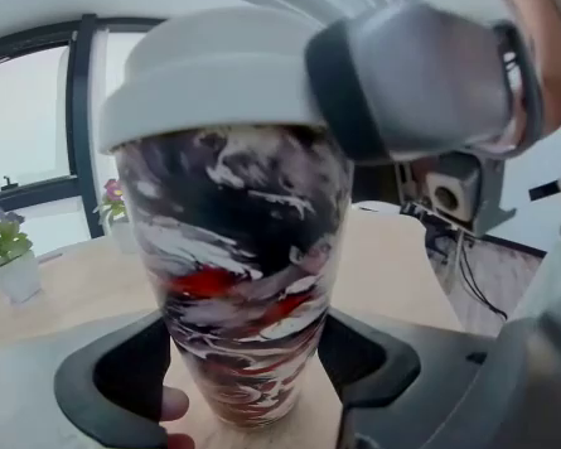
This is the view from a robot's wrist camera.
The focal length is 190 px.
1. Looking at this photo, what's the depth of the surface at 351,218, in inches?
Maybe 21.4 inches.
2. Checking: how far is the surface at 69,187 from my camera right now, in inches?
Around 21.3 inches.
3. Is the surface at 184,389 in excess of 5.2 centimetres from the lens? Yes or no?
yes
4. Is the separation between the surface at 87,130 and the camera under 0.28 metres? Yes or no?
no
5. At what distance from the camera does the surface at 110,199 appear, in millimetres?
The surface at 110,199 sits about 252 millimetres away.
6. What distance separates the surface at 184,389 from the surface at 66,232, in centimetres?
Straight line: 108.1 centimetres.
